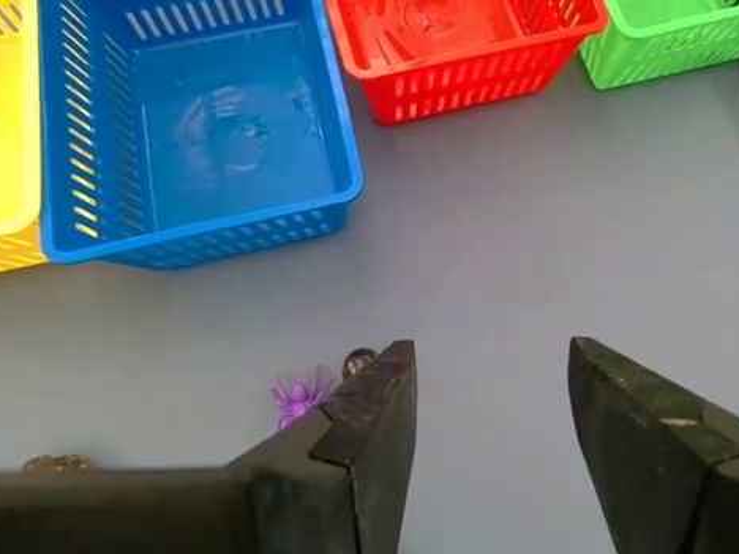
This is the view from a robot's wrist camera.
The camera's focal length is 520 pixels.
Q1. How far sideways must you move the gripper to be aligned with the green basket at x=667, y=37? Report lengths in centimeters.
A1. 9 cm to the right

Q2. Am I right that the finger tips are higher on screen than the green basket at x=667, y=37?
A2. no

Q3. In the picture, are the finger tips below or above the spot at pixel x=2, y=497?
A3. above

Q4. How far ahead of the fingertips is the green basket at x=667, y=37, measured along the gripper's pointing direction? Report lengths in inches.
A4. 6 in

